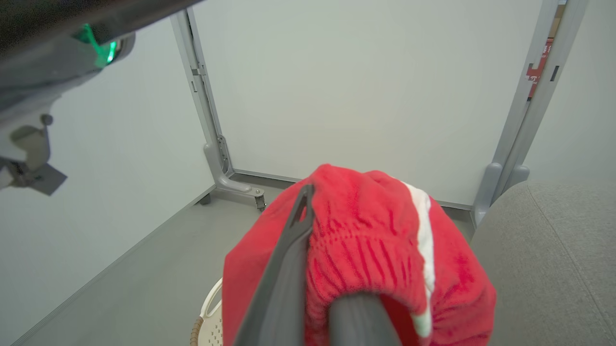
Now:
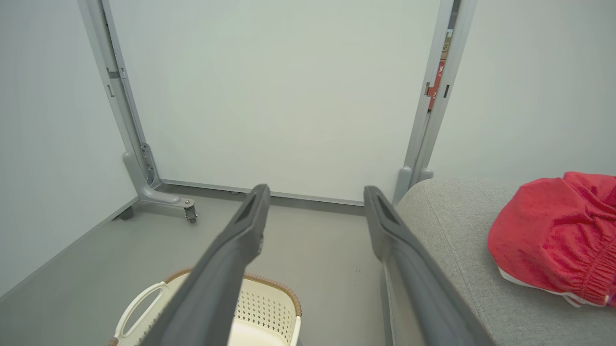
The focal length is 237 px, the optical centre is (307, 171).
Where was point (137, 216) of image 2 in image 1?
[214, 202]
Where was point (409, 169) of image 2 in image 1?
[498, 166]
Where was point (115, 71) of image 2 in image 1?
[196, 68]
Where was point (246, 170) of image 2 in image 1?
[312, 162]
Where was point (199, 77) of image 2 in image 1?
[271, 71]
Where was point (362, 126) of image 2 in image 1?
[443, 116]
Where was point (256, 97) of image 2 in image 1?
[327, 88]
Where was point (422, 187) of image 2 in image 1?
[526, 189]
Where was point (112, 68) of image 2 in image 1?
[194, 66]
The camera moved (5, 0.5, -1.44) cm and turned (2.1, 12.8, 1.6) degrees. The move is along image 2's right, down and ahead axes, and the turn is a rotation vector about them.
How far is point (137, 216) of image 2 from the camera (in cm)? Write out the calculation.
Match in image 1: (214, 202)
Lens distortion: small
Without the rotation = (214, 202) rotated by (-2.1, -12.8, -1.6) degrees = (146, 219)
Shift in x = 146 − 137 = 9 px, too small to triangulate
Depth ≈ 88.3 cm
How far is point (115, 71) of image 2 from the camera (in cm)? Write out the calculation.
Match in image 1: (196, 68)
Lens distortion: too large to triangulate
Depth ≈ 72.7 cm
